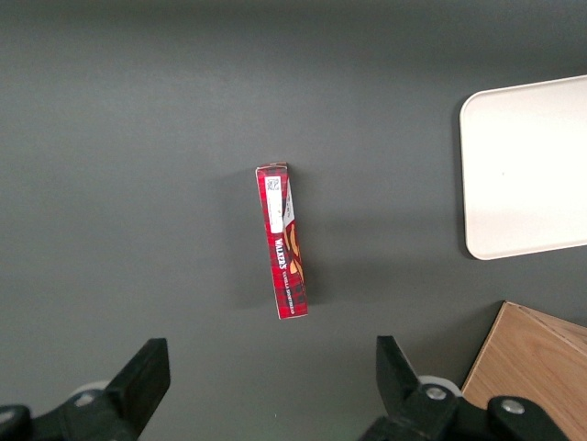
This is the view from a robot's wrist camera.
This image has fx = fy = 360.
Give the depth of the box at (x=285, y=241) relative to the camera. A rough figure will do. Say it as you would aloud.
forty-seven centimetres
the depth at the tray at (x=527, y=165)? A rough figure will do. Say it as you would aloud.
fifty-six centimetres
how far is it the point at (x=304, y=422) to the tray at (x=527, y=165)
A rough figure will do. Say it as you would aloud.
fifty-eight centimetres
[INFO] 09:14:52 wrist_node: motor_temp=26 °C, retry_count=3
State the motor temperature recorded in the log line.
The recorded motor temperature is 26 °C.
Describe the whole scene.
A narrow red box with white panels lies near the middle of a plain grey surface. A pale object with rounded corners is partly in view at the upper right, and a wooden object is at the lower right. Black gripper parts reach in from the bottom edge.
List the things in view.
There is a narrow red box, a pale flat tray-like object, a wooden object and black gripper parts.
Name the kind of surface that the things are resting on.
A plain dark grey surface
How long would a straight line from the box at (x=285, y=241) to the point at (x=340, y=66) be? A rough figure will do. Say it as you would aloud.
twenty-seven centimetres
